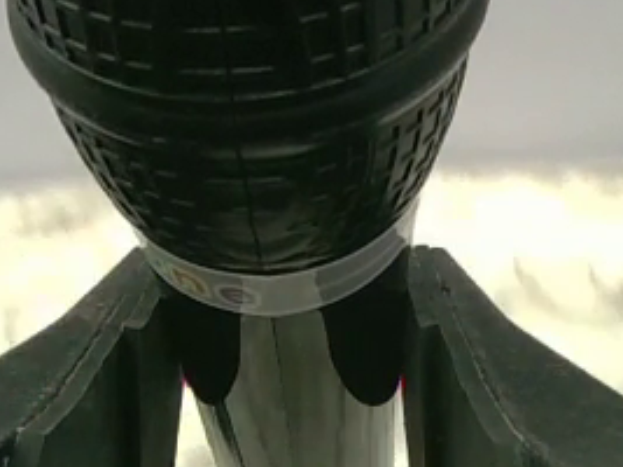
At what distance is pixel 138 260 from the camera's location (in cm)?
13.6

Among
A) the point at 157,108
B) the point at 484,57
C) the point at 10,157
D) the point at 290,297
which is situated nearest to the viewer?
the point at 157,108

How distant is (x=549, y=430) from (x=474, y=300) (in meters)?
0.040

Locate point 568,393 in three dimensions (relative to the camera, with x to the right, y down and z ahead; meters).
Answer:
(0.024, 0.015, 0.087)

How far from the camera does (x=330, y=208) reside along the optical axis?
3.83 inches

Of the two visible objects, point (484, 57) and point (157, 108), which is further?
point (484, 57)

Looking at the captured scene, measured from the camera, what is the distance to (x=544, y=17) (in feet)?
1.966

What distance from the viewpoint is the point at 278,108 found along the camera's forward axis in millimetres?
84

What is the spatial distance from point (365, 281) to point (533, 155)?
609mm

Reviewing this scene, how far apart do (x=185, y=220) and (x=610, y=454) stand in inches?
1.93

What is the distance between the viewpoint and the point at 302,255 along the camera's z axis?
0.104 m

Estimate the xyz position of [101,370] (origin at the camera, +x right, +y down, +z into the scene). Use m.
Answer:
(-0.021, 0.014, 0.096)

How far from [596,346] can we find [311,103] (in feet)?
1.775

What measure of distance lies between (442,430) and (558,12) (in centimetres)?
54.2

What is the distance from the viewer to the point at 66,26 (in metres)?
0.083

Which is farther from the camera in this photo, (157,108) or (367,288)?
(367,288)

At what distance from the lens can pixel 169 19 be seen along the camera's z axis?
78 millimetres

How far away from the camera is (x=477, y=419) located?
0.080 meters

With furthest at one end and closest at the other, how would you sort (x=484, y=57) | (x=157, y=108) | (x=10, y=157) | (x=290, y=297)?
(x=10, y=157) → (x=484, y=57) → (x=290, y=297) → (x=157, y=108)

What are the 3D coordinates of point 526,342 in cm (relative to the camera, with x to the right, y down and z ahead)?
(2.4, 1.2, 10.1)

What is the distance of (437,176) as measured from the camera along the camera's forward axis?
0.728 meters

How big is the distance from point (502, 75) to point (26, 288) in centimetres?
42.8
